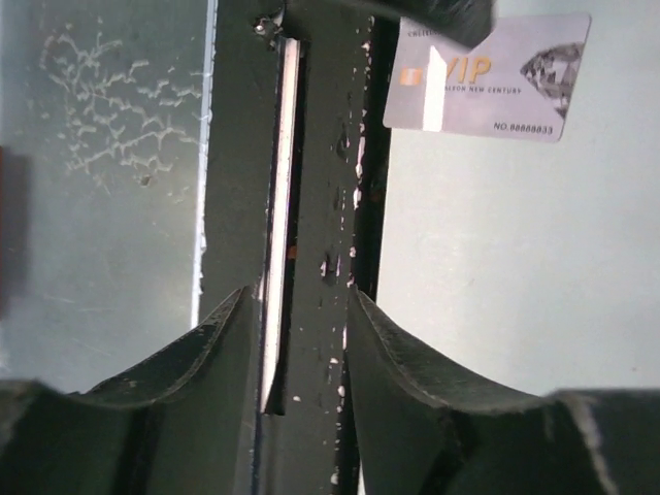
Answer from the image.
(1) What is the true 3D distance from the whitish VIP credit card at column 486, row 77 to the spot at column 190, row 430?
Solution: 20.8 cm
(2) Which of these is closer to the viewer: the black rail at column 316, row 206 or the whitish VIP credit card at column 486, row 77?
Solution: the whitish VIP credit card
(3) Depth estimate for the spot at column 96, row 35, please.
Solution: 37.3 cm
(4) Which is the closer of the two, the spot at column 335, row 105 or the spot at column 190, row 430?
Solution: the spot at column 190, row 430
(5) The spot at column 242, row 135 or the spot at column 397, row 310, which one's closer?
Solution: the spot at column 397, row 310
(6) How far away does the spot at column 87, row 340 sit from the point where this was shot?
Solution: 39.3 cm
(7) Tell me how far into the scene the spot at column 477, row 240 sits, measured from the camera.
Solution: 21.8 cm
